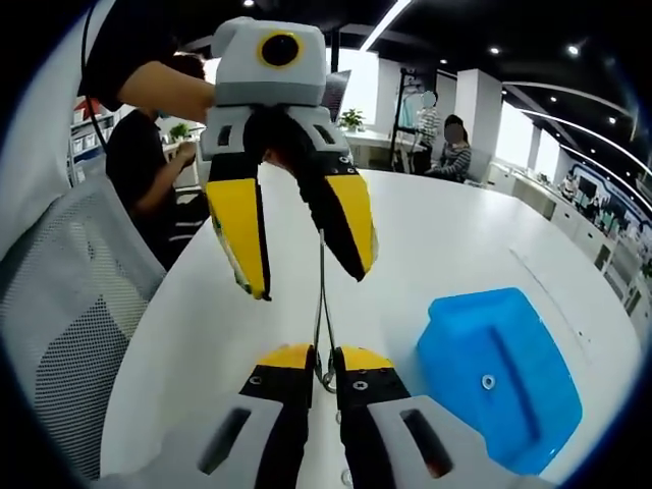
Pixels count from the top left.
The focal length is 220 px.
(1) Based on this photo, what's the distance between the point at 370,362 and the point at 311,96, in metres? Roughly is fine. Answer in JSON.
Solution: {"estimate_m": 0.17}
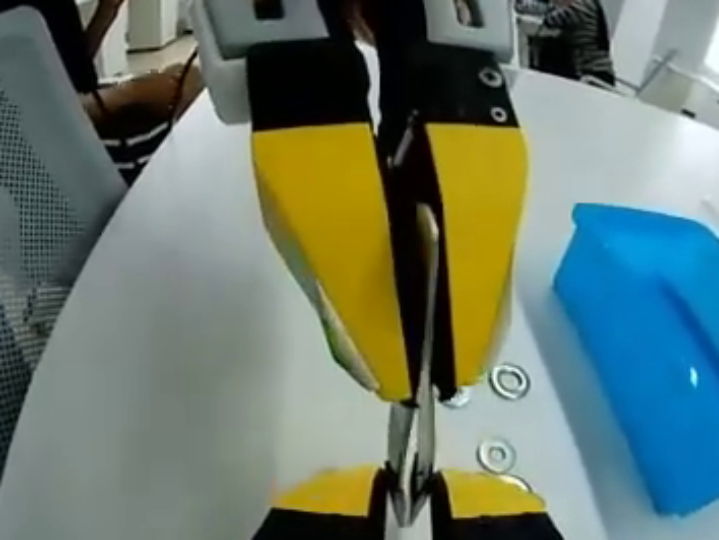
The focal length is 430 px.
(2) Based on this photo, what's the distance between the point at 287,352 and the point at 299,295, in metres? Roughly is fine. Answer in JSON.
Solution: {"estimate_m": 0.04}
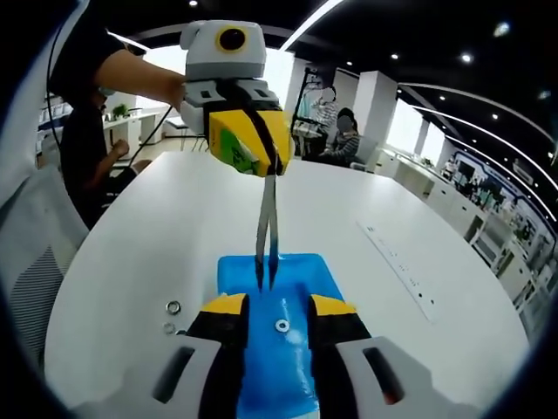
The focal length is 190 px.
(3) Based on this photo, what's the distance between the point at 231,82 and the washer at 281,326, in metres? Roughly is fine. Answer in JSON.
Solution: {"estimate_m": 0.25}
